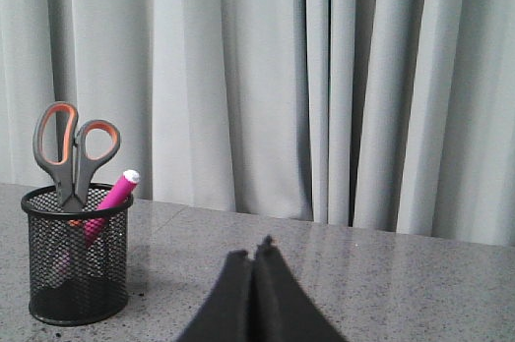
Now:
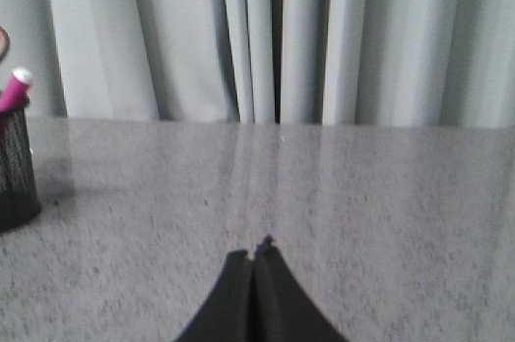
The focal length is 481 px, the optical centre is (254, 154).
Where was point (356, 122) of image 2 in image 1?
[433, 236]
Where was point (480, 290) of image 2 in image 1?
out of view
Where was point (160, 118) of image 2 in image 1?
[237, 210]
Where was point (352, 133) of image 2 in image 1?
[427, 244]
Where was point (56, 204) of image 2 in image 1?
[141, 297]
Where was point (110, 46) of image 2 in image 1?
[200, 140]
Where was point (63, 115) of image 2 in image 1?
[149, 199]
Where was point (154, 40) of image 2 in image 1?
[238, 136]
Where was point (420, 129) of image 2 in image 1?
[501, 247]
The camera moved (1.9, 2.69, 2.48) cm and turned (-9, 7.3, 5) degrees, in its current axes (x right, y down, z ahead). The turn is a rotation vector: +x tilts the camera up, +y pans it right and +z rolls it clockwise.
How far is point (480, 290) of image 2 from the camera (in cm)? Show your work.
Same point in image 1: out of view, so can't triangulate
Depth by eye ≈ 30.8 cm
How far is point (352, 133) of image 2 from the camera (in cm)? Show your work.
Same point in image 1: (427, 244)
Lens distortion: small
Corrected for the turn = (427, 244) rotated by (9, -7.3, -5) degrees = (362, 154)
Disparity in y = 154 - 133 = 21 px
Pixels from centre = 154 - 154 = 0 px
Depth = (focal length × move down - pixels from centre × move ahead) / disparity = (481 × 2.69 - 0 × 2.48) / 21 = (1293.89 - 0) / 21 = 1293.89 / 21 = 61.6 cm
